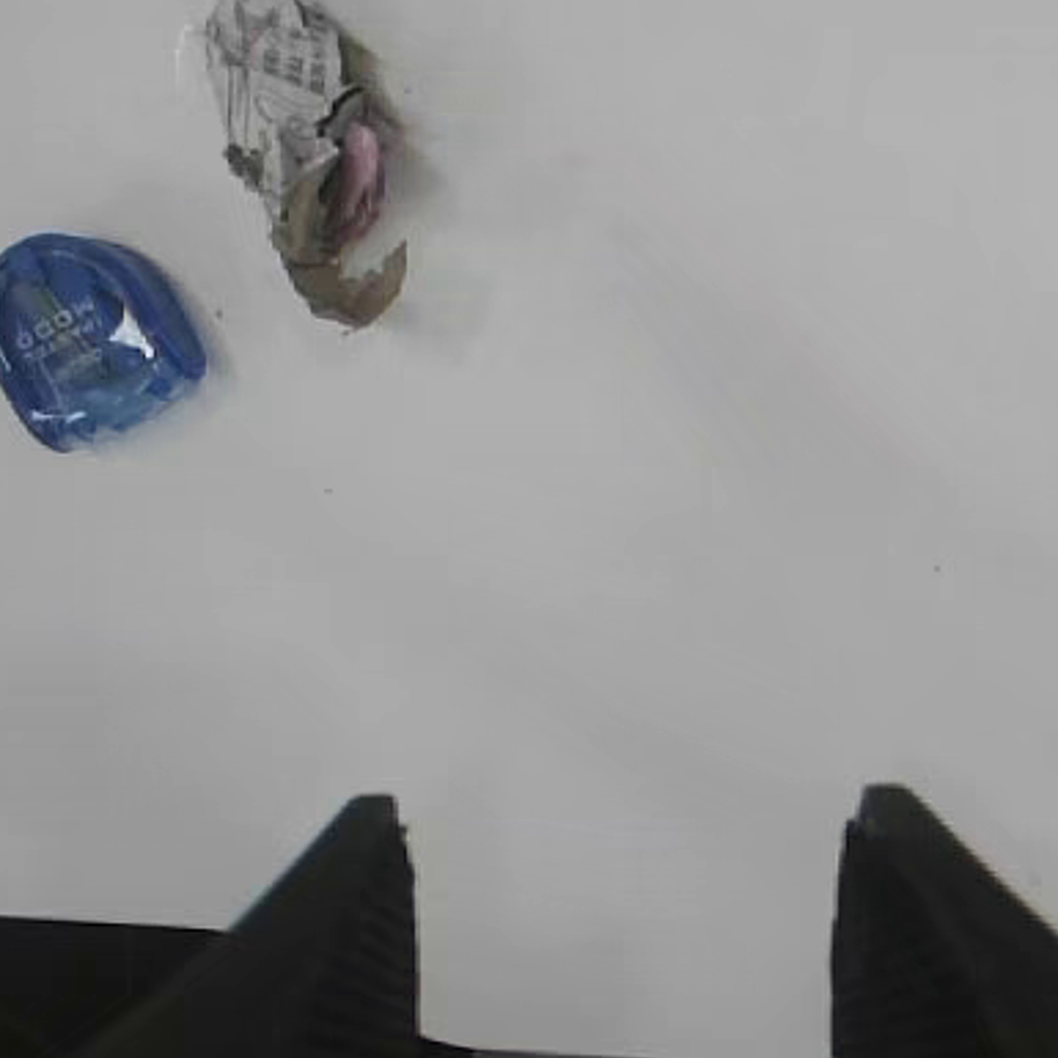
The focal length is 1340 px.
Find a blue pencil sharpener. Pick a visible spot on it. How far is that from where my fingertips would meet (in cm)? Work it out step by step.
Where the fingertips would meet: at (617, 832), depth: about 12.1 cm
Blue pencil sharpener: at (83, 325), depth: about 26.6 cm
Ahead = object depth - fingertip depth = 26.6 - 12.1 = 14.5 cm
Right of the fingertips: about -10.6 cm
Down from the fingertips: about -6.9 cm
Distance = sqrt(ahead^2 + right^2 + down^2) = sqrt(14.5^2 + (-10.6)^2 + (-6.9)^2) = 19.2 cm
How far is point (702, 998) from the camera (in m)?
0.297
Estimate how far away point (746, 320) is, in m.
0.274
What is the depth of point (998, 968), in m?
0.086
